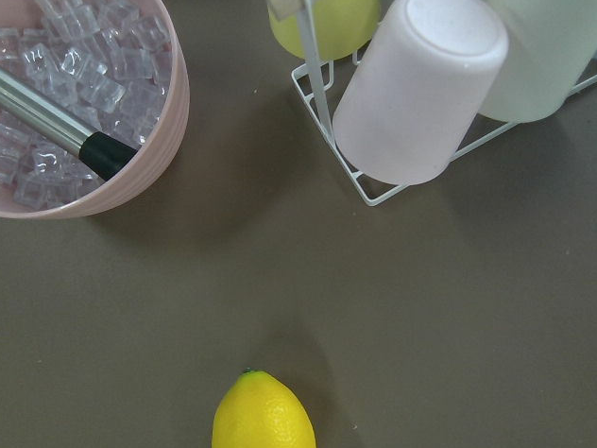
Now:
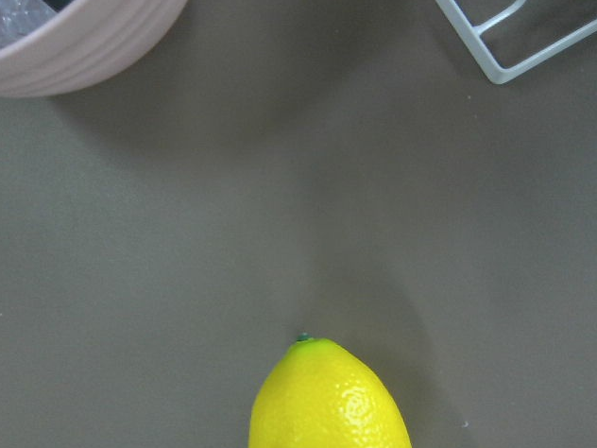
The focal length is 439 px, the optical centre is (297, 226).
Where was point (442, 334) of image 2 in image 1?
[339, 366]
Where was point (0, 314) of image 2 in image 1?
[39, 361]
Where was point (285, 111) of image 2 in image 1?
[240, 220]
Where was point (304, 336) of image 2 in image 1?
[248, 369]
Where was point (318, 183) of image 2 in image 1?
[261, 268]
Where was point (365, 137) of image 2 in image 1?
[290, 238]
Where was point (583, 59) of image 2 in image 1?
[421, 190]
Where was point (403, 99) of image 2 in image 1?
[314, 214]
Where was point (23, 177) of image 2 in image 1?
[59, 264]
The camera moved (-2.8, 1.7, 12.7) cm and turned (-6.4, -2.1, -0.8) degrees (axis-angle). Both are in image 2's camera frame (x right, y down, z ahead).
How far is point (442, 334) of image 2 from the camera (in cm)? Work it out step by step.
Same point in image 1: (339, 366)
Lens distortion: small
With the camera's turn undone = (339, 366) rotated by (6.4, 2.1, 0.8) degrees = (352, 315)
Disparity in x = 352 − 442 = -90 px
Pixels from centre = 352 − 297 = 55 px
Depth = (focal length × move right − pixels from centre × move ahead) / disparity = (439 × (-2.8) − 55 × 12.7) / (-90) = (-1229.2 − 698.5) / (-90) = -1927.7 / (-90) = 21.4 cm
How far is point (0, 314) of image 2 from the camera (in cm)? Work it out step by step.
Same point in image 1: (39, 361)
Lens distortion: small
With the camera's turn undone = (39, 361) rotated by (6.4, 2.1, 0.8) degrees = (65, 303)
Disparity in x = 65 − 0 = 65 px
Pixels from centre = 65 − 297 = -232 px
Depth = (focal length × move right − pixels from centre × move ahead) / disparity = (439 × (-2.8) − (-232) × 12.7) / 65 = (-1229.2 − (-2946.4)) / 65 = 1717.2 / 65 = 26.4 cm
